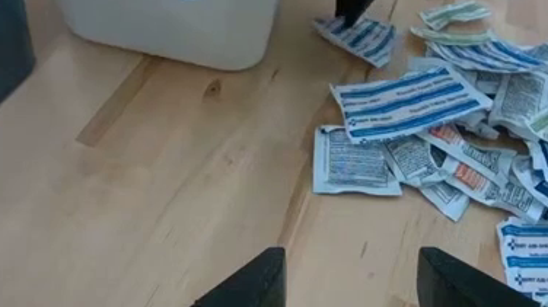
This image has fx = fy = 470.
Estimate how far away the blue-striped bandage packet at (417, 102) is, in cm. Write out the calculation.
Real size ≈ 8.1 cm
Opposite edges: (344, 115), (479, 91)
Apparent size = √((479 − 344)² + (115 − 91)²) = 137 px
Distance from the camera = focal length × real size / apparent size = 470 × 8.1 / 137 = 27.8 cm
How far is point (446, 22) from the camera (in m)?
0.355
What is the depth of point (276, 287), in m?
0.092
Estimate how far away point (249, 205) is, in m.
0.231
